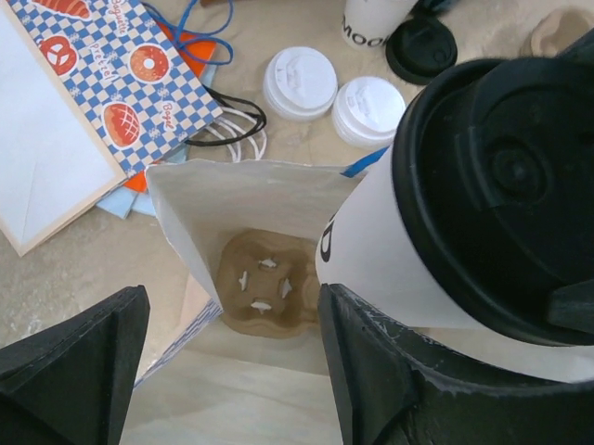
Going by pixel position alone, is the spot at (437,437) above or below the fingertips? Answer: below
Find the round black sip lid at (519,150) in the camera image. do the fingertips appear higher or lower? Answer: lower
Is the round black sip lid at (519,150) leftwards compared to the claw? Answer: no
